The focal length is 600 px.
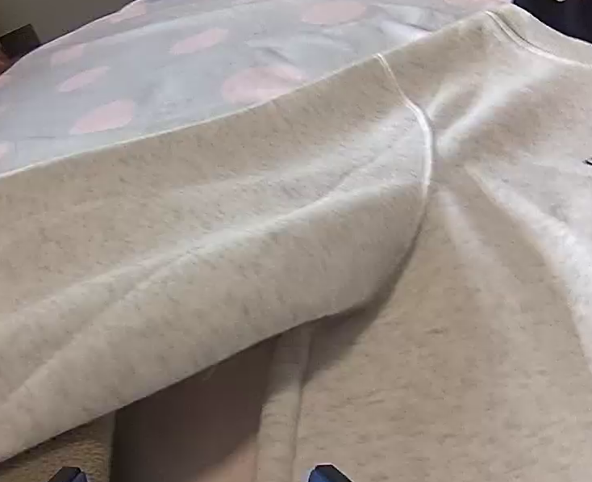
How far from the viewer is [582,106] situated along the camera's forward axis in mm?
340

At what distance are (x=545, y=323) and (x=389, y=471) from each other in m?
0.091

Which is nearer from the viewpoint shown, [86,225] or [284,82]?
[86,225]

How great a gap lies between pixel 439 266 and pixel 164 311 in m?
0.122

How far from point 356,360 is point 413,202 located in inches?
3.10

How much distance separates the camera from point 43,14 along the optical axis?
1.710m

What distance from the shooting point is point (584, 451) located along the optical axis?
7.32 inches

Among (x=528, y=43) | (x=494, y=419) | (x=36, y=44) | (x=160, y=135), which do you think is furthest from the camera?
(x=36, y=44)

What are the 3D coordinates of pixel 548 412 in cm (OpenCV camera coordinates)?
(9.6, 5.9, 20.1)

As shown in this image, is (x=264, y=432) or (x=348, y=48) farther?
(x=348, y=48)

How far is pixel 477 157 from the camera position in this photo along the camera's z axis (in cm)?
30.5

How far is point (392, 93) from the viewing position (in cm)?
37.5

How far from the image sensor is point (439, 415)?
0.212 m

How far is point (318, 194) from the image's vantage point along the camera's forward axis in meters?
0.288

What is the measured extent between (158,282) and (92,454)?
6.5 centimetres

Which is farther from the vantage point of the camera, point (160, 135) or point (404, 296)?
point (160, 135)

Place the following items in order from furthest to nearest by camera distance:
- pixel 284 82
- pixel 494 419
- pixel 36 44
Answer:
pixel 36 44 → pixel 284 82 → pixel 494 419

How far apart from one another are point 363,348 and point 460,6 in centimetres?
43.4

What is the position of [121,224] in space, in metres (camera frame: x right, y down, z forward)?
(-0.081, -0.009, 0.271)

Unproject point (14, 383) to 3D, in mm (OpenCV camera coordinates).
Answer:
(-93, 46, 177)

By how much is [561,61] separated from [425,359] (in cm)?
26.3

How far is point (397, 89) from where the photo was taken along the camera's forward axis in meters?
0.377

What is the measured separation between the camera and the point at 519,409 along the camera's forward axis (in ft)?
0.676
